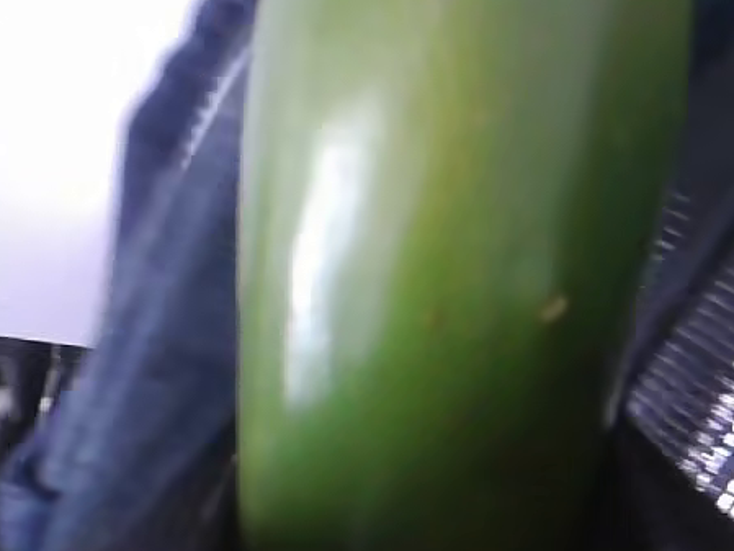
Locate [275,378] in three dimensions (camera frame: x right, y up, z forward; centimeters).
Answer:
(-0.9, -1.1, 8.4)

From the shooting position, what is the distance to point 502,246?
7.4 cm

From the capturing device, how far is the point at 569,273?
3.01 inches

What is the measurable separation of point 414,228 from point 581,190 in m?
0.016

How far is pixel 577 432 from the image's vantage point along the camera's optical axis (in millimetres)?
86

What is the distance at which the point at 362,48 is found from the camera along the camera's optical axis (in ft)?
0.239

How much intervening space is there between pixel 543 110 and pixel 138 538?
0.058m

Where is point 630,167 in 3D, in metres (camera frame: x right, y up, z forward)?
(0.026, 0.011, 0.077)

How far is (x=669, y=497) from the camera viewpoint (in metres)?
0.086

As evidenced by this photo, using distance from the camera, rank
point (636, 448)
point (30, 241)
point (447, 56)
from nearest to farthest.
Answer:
point (447, 56)
point (636, 448)
point (30, 241)

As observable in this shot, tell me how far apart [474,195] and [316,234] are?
0.016m

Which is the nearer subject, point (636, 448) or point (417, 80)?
point (417, 80)

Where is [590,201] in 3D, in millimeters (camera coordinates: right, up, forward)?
(21, 7, 75)

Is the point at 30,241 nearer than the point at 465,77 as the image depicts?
No

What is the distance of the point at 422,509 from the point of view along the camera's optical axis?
8.3 centimetres

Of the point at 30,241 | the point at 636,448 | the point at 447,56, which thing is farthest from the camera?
the point at 30,241

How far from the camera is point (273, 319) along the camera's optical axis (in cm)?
8.2

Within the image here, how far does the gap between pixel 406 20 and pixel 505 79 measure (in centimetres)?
1.0

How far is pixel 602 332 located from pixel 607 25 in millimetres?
31

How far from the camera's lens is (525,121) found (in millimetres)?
72

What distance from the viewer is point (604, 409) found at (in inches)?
3.50

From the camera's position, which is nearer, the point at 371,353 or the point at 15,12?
the point at 371,353
